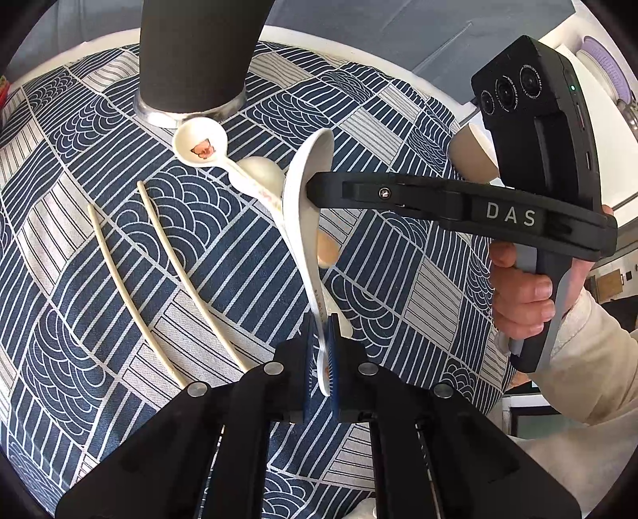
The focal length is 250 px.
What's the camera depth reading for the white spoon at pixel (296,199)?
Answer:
0.113m.
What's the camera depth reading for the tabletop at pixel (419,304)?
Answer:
0.209m.
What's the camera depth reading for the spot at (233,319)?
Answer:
0.141m.
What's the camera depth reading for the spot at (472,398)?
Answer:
0.206m.
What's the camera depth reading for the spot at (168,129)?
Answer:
0.158m.
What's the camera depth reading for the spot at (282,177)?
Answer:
0.174m.
